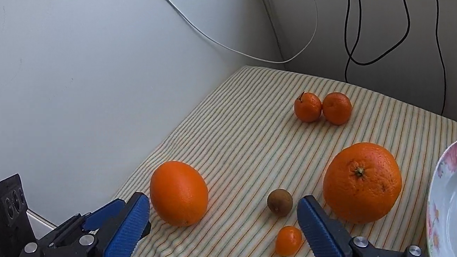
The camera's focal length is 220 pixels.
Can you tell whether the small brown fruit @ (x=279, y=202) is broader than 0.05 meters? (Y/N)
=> N
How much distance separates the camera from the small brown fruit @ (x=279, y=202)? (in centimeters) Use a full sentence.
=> Measured from the camera, the small brown fruit @ (x=279, y=202) is 20 centimeters away.
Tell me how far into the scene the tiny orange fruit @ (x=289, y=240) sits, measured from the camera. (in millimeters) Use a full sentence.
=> Measured from the camera, the tiny orange fruit @ (x=289, y=240) is 170 millimeters away.
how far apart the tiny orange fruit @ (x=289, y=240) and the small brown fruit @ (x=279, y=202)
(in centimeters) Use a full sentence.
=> The segment joining the tiny orange fruit @ (x=289, y=240) and the small brown fruit @ (x=279, y=202) has a length of 4 centimeters.
